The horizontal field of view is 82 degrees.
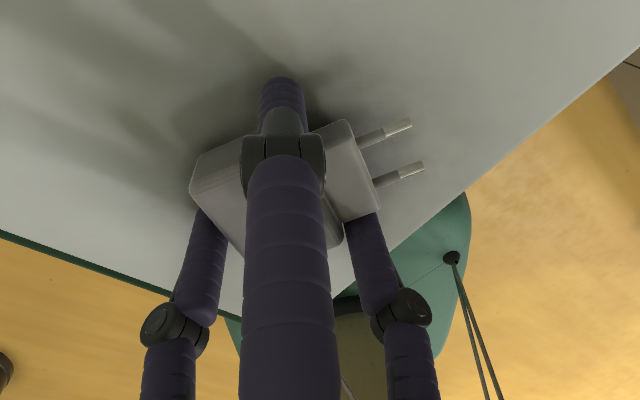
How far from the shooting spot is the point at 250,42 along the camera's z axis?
0.116 meters

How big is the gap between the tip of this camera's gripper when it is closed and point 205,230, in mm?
31

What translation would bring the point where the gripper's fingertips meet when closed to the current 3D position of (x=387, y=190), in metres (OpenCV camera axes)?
(0.041, -0.003, 0.027)

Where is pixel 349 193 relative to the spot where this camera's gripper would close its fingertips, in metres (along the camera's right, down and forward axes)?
(0.023, -0.001, -0.002)

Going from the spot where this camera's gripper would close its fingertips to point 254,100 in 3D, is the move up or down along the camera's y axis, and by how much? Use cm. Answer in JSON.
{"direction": "up", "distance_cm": 3.3}

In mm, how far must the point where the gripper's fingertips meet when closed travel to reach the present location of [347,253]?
61

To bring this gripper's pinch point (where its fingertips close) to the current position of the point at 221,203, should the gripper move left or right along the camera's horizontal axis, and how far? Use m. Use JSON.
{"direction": "left", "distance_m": 0.020}

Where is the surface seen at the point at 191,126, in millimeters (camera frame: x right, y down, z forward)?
(-45, -26, 130)

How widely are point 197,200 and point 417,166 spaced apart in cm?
7.7

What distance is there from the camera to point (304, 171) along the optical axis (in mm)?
67

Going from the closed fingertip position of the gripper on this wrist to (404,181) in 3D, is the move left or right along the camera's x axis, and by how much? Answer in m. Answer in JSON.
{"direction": "right", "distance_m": 0.048}

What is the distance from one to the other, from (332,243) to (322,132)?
4.2 centimetres

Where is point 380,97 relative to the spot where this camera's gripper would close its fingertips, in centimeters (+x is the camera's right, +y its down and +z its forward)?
(3.4, -3.6, 0.1)

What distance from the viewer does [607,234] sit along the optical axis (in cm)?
91.8

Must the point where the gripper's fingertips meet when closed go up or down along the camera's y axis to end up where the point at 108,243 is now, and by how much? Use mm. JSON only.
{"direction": "down", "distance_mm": 19}

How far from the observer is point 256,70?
12.2 centimetres

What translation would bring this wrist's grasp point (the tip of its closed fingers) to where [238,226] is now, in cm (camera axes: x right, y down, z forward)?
(-1.6, 1.0, -0.3)

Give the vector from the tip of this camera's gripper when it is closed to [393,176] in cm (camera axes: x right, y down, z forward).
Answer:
(3.9, -0.8, 0.2)

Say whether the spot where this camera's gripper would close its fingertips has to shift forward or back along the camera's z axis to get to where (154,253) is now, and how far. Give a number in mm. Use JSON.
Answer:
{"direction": "forward", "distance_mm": 31}
